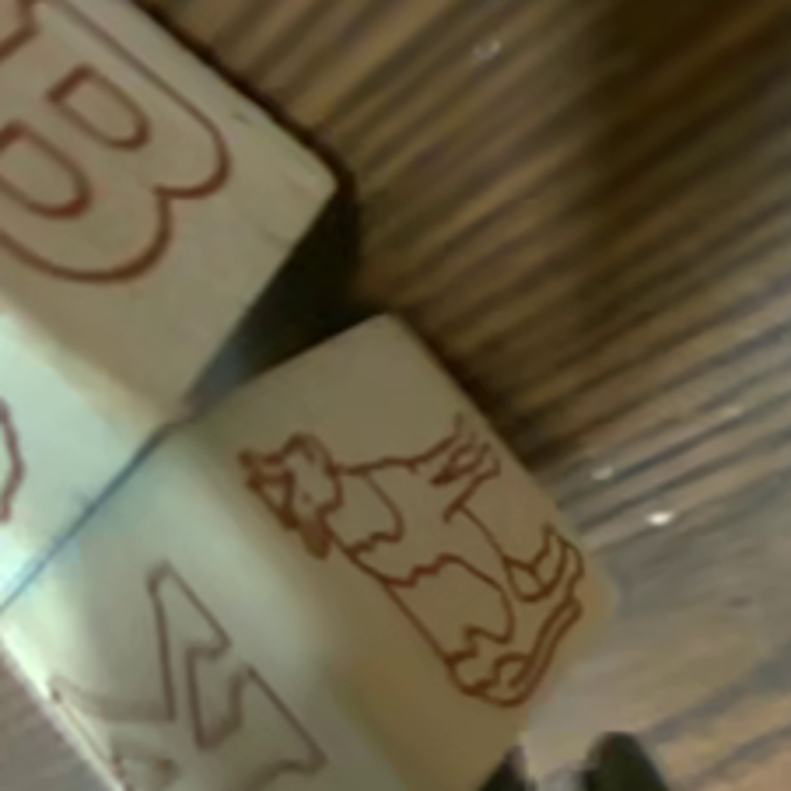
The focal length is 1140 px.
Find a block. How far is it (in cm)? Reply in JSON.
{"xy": [320, 603], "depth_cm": 7.5}
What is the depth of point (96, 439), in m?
0.068
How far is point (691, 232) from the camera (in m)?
0.084
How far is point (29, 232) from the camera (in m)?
0.066
